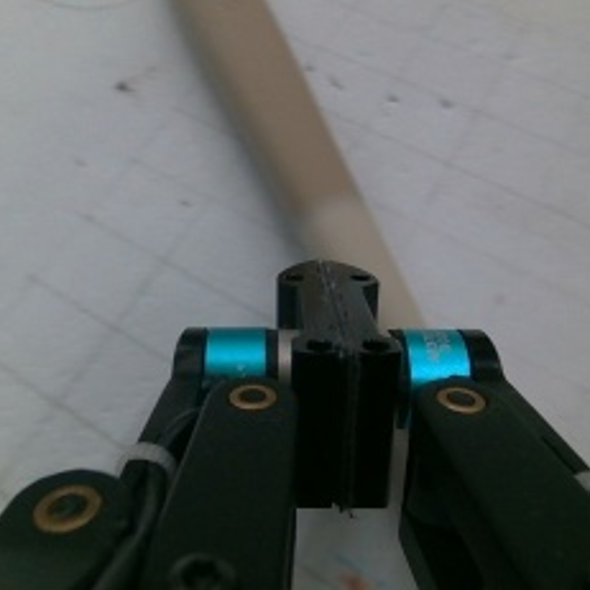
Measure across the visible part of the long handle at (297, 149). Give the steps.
True span ≈ 1.9 cm
Opposite edges: (264, 166), (328, 135)
Apparent span = √((328 − 264)² + (166 − 135)²) = 71 px
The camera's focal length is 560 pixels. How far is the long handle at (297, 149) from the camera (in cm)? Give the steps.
Depth = focal length × true span ÷ apparent span = 560 × 1.9 ÷ 71 = 15.0 cm
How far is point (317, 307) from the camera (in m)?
0.086
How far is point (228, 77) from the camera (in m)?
0.153
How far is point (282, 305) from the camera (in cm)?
9.4
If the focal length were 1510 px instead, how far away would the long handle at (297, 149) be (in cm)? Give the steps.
Depth = focal length × true span ÷ apparent span = 1510 × 1.9 ÷ 71 = 40.4 cm
